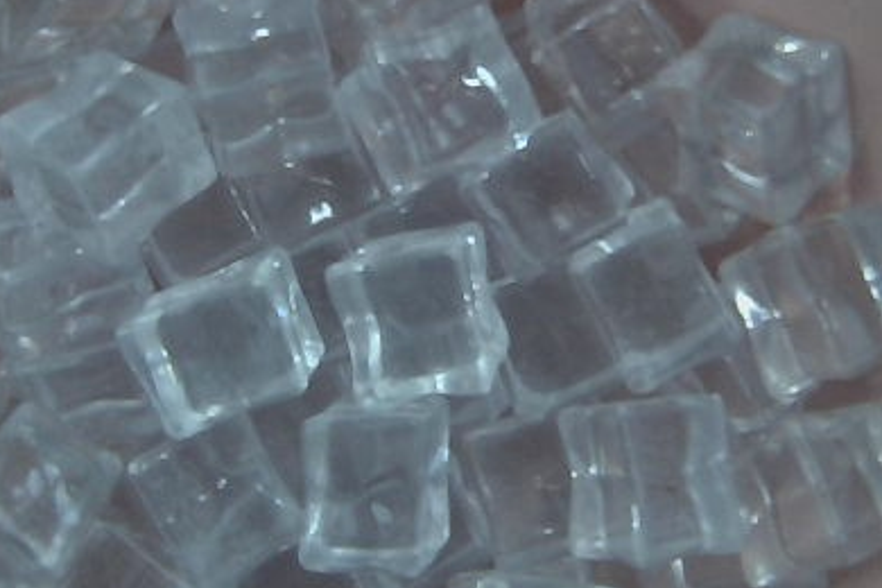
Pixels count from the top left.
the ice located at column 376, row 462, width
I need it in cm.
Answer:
2.2 centimeters
